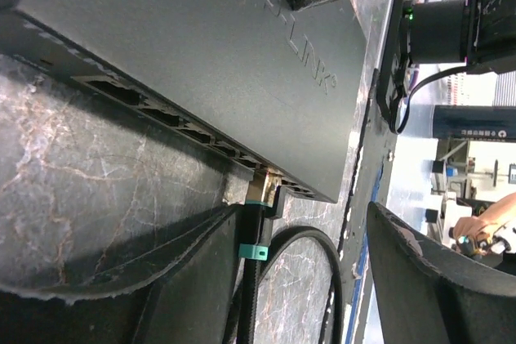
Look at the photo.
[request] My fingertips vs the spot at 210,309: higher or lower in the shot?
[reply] In the shot, the fingertips appear higher than the spot at 210,309.
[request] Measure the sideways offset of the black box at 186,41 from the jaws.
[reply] 26 millimetres to the left to line up with the black box at 186,41.
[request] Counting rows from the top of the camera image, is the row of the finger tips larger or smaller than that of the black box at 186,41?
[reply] The row number is larger for the finger tips.
